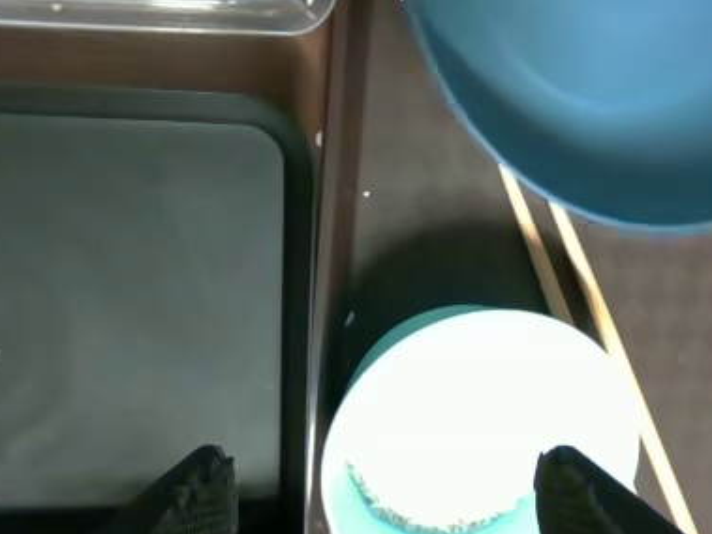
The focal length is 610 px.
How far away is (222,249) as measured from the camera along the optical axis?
23.8 centimetres

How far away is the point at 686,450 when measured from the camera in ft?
0.930

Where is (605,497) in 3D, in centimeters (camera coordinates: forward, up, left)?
(7.2, -2.8, -3.0)

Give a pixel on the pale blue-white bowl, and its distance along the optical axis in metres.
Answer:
[463, 422], 0.264 metres

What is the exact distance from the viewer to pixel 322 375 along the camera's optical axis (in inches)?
9.94

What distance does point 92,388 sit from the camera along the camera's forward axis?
244 millimetres

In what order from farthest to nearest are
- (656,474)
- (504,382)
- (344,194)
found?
(656,474), (504,382), (344,194)

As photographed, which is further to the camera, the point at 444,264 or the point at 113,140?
the point at 444,264

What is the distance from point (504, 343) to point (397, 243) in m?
0.060

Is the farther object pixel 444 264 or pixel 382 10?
pixel 444 264

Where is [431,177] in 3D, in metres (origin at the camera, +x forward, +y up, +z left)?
(0.241, 0.035, -0.030)

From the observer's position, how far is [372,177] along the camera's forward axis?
0.239 metres

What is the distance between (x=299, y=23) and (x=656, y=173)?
14.2cm

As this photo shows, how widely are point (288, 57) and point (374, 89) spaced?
3.4cm

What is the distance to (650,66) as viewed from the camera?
233 mm

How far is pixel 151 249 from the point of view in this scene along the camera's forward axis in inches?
9.27

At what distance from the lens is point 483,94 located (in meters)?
0.222

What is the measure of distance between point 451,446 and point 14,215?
197 mm
